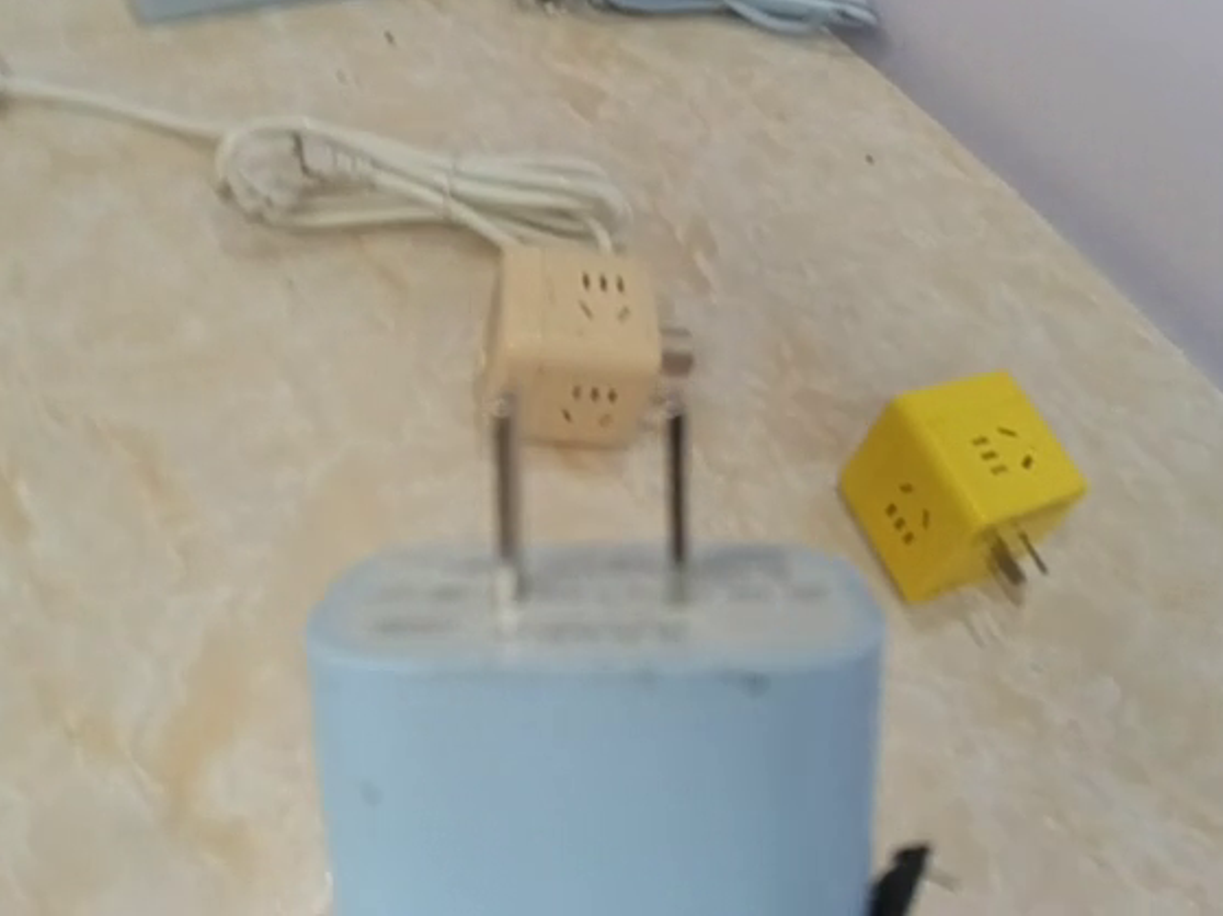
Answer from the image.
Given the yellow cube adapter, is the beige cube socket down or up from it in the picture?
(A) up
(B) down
A
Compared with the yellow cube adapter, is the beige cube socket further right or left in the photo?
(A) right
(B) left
B
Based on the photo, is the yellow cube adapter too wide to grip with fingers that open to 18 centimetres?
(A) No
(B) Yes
A
